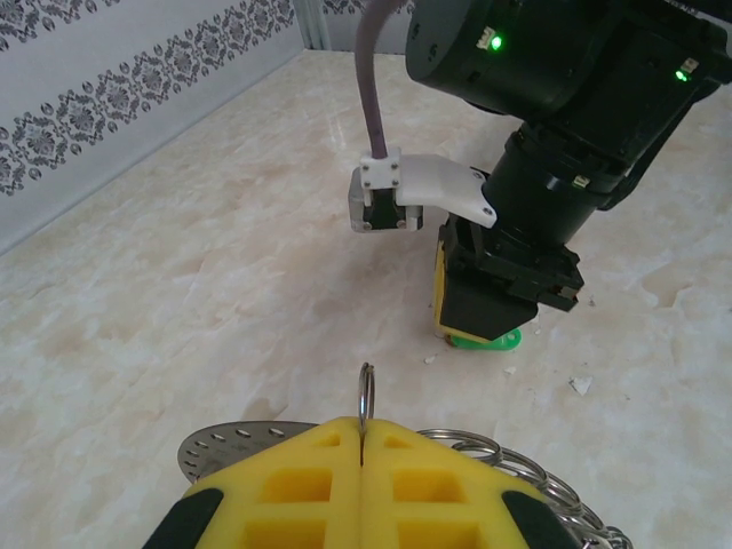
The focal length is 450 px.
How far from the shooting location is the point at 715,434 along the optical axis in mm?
250

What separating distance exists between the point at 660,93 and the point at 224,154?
1.699 ft

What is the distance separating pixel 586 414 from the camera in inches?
10.67

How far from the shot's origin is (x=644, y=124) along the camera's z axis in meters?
0.181

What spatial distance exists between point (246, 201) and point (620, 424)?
0.407 m

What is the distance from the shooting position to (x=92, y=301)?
432 millimetres

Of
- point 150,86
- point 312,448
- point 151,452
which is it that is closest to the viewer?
point 312,448

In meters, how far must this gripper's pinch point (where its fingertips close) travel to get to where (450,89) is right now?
0.144

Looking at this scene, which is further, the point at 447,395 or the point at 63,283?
the point at 63,283

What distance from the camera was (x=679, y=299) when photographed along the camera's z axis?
0.314m

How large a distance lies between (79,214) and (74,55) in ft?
0.668

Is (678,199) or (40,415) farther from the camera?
(678,199)

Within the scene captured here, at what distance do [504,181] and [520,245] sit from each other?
0.110ft

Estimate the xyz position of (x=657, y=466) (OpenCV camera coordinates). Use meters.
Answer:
(0.164, 0.103, 0.244)

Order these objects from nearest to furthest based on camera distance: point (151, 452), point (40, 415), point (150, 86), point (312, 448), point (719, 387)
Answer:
point (312, 448)
point (719, 387)
point (151, 452)
point (40, 415)
point (150, 86)

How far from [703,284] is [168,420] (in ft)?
1.304

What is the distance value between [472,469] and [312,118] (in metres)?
0.606

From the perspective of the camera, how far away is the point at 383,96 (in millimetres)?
625

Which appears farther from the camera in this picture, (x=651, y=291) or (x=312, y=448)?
(x=651, y=291)

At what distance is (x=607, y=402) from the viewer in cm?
27.4

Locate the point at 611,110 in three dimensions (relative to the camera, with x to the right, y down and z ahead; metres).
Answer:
(0.103, -0.068, 0.181)

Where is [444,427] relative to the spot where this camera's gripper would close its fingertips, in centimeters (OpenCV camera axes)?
(5.3, 5.9, 18.9)

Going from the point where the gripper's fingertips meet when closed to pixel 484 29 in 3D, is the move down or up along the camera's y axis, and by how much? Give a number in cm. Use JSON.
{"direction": "up", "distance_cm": 12.2}

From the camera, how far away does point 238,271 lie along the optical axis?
1.386ft

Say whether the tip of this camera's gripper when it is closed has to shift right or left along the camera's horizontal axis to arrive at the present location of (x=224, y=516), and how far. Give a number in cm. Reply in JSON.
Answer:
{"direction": "left", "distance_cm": 1.8}

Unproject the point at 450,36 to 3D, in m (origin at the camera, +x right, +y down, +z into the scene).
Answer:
(0.033, -0.088, 0.163)

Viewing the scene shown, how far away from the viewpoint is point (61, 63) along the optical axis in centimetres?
55.2
